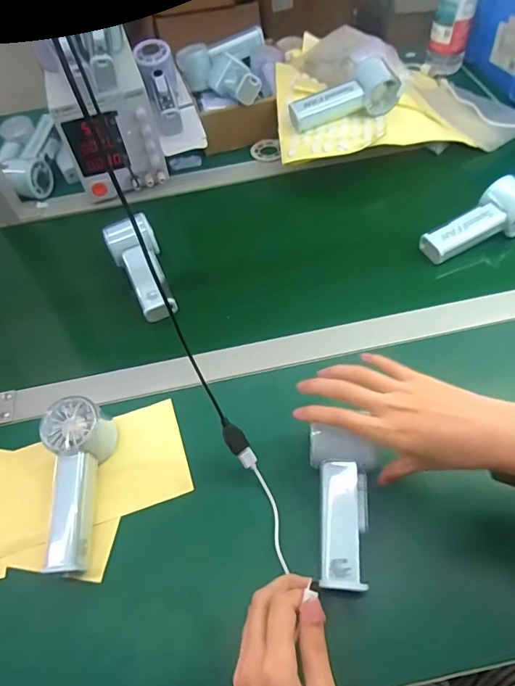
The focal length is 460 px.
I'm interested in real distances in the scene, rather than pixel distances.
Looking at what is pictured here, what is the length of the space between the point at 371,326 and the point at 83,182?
468 millimetres

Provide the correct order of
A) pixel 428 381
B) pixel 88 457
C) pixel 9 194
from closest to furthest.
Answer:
pixel 428 381, pixel 88 457, pixel 9 194

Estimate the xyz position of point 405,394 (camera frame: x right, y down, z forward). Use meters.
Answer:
(0.119, 0.041, 0.371)

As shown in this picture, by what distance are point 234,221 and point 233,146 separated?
0.418ft

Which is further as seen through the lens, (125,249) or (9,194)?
(9,194)

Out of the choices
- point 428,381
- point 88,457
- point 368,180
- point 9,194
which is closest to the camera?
point 428,381

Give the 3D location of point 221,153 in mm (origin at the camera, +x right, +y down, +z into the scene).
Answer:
(-60, -316, 768)

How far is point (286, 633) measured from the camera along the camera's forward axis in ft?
0.97

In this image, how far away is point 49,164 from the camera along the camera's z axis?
0.75m

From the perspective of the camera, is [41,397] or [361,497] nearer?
[361,497]

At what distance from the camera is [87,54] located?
58.2cm

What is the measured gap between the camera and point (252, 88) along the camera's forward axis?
2.252 feet

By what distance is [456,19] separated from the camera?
0.79 meters

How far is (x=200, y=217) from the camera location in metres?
0.82

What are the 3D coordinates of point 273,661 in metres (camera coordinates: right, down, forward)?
(0.010, 0.198, 0.286)

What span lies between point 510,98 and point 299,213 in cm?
39.9

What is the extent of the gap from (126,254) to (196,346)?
0.33 metres

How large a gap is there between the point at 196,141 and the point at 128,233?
0.21m

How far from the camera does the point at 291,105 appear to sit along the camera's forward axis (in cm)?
66.4

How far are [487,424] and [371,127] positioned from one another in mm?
493

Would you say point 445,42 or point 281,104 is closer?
point 281,104

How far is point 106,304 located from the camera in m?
0.95

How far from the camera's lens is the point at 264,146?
0.76 metres
